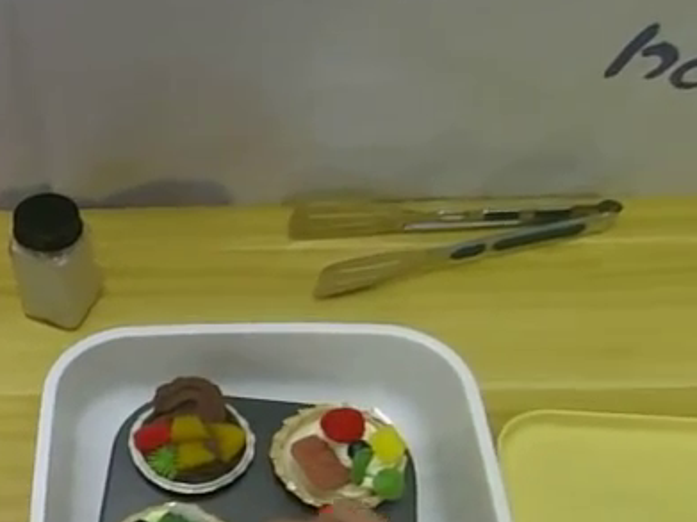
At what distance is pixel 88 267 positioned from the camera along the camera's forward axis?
2.001ft

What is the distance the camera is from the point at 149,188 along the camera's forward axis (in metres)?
0.703

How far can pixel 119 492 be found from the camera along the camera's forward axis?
0.504 meters

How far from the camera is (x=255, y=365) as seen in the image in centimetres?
57.8

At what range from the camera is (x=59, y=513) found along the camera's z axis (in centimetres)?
49.9

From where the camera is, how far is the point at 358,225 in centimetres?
67.6

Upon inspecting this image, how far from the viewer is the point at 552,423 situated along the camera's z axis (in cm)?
61.0

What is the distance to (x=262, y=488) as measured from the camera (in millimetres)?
511

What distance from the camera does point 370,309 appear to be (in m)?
0.645
